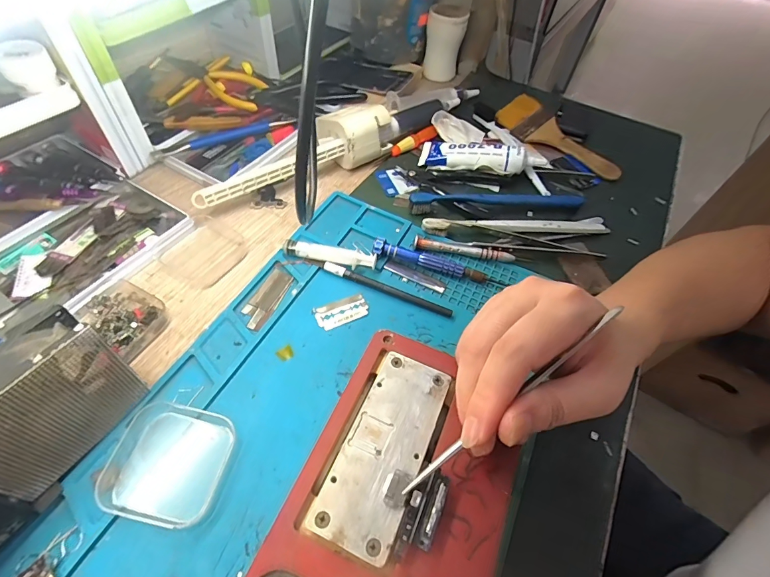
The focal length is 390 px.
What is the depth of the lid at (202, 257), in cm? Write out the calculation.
Opposite edges: (230, 227), (178, 280)
Actual span parallel to the image plane ≈ 6.7 cm
Span in pixels = sqrt((230 - 178)^2 + (280 - 227)^2) = 74 px
Distance from the camera = focal length * actual span / span in pixels = 390 * 6.7 / 74 = 35.3 cm
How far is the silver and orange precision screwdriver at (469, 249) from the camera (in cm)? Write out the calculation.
Opposite edges: (414, 241), (515, 259)
Actual span parallel to the image plane ≈ 9.5 cm
Span in pixels = sqrt((515 - 414)^2 + (259 - 241)^2) = 103 px
Distance from the camera = focal length * actual span / span in pixels = 390 * 9.5 / 103 = 36.0 cm
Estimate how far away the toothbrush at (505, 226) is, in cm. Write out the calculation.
Opposite edges: (421, 226), (606, 226)
Actual span parallel to the image plane ≈ 18.2 cm
Span in pixels = 606 - 421 = 185 px
Distance from the camera = focal length * actual span / span in pixels = 390 * 18.2 / 185 = 38.4 cm
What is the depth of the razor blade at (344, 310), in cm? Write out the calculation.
Opposite edges: (316, 321), (366, 302)
Actual span parallel to the image plane ≈ 4.4 cm
Span in pixels = sqrt((366 - 316)^2 + (321 - 302)^2) = 53 px
Distance from the camera = focal length * actual span / span in pixels = 390 * 4.4 / 53 = 32.4 cm
